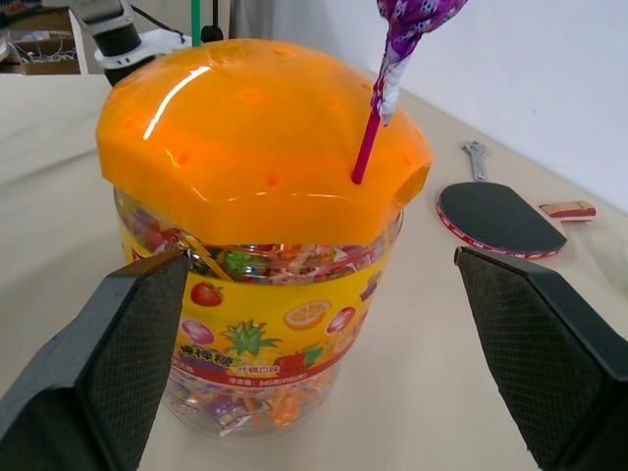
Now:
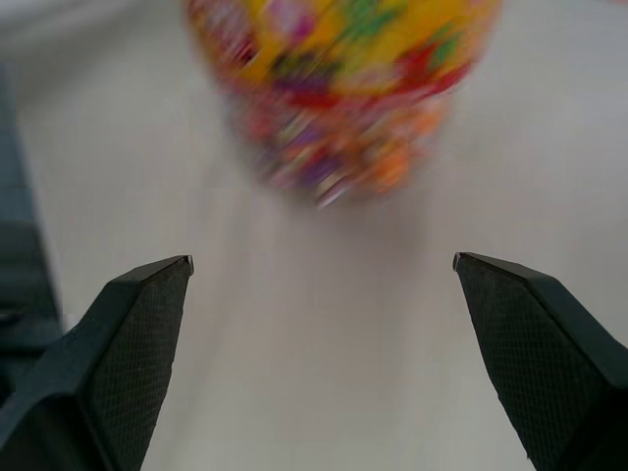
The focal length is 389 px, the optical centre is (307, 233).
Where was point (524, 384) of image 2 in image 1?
on the gripper
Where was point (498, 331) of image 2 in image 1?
on the gripper
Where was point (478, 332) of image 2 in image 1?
on the gripper
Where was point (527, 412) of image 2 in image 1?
on the gripper
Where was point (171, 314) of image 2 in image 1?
on the gripper
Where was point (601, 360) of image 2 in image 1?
on the gripper
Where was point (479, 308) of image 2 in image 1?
on the gripper
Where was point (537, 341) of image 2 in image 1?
on the gripper
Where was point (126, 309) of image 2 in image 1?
on the gripper
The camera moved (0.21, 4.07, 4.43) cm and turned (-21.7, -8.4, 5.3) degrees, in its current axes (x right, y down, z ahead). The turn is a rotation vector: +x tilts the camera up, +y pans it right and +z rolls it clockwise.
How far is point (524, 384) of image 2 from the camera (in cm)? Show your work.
Match in image 1: it moves with the camera, so can't triangulate
Estimated depth ≈ 7.2 cm
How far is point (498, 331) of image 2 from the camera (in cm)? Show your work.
Match in image 1: it moves with the camera, so can't triangulate
Estimated depth ≈ 8.2 cm
